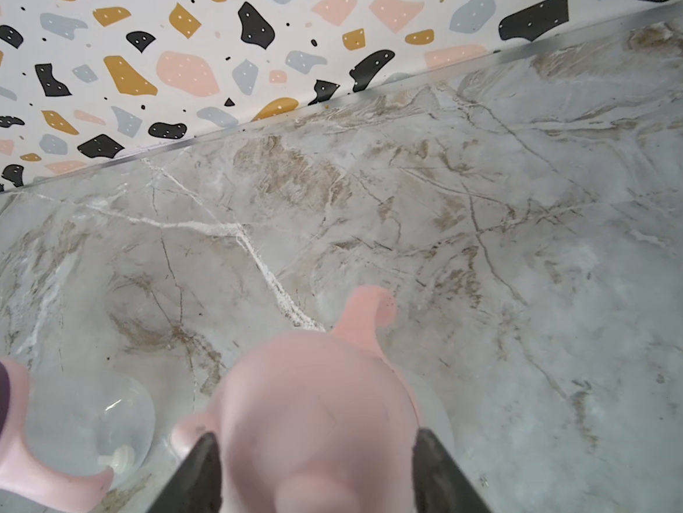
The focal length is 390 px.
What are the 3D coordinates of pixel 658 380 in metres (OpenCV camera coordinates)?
(0.179, 0.065, 0.239)

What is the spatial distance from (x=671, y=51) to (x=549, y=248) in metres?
0.18

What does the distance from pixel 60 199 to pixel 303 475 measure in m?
0.51

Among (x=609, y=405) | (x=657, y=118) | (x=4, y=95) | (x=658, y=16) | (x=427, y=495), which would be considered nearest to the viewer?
(x=427, y=495)

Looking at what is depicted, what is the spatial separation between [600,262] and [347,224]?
179mm

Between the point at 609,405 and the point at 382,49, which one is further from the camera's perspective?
the point at 382,49

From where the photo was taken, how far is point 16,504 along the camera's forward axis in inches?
12.71

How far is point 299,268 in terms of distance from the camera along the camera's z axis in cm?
32.9

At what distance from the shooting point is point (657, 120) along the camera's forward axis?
11.48 inches

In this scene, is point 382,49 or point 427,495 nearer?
point 427,495

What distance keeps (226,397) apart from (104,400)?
11.63 inches

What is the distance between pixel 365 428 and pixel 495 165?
0.27 metres

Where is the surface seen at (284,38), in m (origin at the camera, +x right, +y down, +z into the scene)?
(-0.055, -0.193, 0.356)

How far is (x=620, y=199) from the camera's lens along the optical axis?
0.916 ft

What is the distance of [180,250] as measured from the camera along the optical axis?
0.37 metres

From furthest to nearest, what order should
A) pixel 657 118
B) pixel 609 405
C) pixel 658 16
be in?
pixel 658 16 → pixel 657 118 → pixel 609 405

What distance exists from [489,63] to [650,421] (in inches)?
10.99

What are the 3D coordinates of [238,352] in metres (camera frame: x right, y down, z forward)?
(-0.085, 0.072, 0.317)

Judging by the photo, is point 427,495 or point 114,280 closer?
point 427,495

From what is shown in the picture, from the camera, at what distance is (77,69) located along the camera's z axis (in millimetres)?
372

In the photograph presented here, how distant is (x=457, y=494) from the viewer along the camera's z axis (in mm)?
77

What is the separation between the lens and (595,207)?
0.28 m

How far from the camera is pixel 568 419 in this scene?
0.24 meters
